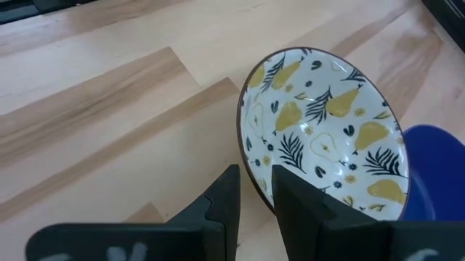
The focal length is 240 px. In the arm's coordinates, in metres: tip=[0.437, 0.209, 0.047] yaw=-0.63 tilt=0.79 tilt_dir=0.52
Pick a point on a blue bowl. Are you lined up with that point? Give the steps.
Blue bowl: at (434, 148)
Where the gripper would land if lowered straight down: (217, 186)
Offset right in the image ≈ 0.185 m
Offset up in the image ≈ 0.037 m
Image right, in the arm's axes = (cos(yaw), sin(yaw)) = (cos(-0.63), sin(-0.63)) = (0.808, -0.589)
Image up, in the arm's axes = (-sin(yaw), cos(yaw)) = (0.589, 0.808)
Move = offset right × image right + offset up × image up = 0.185 × (0.808, -0.589) + 0.037 × (0.589, 0.808) = (0.171, -0.079) m
Goal = tip + move = (0.437, 0.209) + (0.171, -0.079) = (0.608, 0.130) m
Length of the move = √(0.171² + (-0.079)²) = 0.188 m
Lined up (within 0.02 m)? 0.188 ≥ 0.02, so no
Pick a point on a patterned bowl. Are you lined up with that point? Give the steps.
Patterned bowl: at (318, 127)
Where the gripper would land if lowered straight down: (217, 186)
Offset right in the image ≈ 0.074 m
Offset up in the image ≈ 0.045 m
Image right, in the arm's axes = (cos(yaw), sin(yaw)) = (cos(-0.63), sin(-0.63)) = (0.808, -0.589)
Image up, in the arm's axes = (-sin(yaw), cos(yaw)) = (0.589, 0.808)
Move = offset right × image right + offset up × image up = 0.074 × (0.808, -0.589) + 0.045 × (0.589, 0.808) = (0.086, -0.007) m
Goal = tip + move = (0.437, 0.209) + (0.086, -0.007) = (0.523, 0.202) m
Length of the move = √(0.086² + (-0.007)²) = 0.086 m
Lined up (within 0.02 m)? 0.086 ≥ 0.02, so no
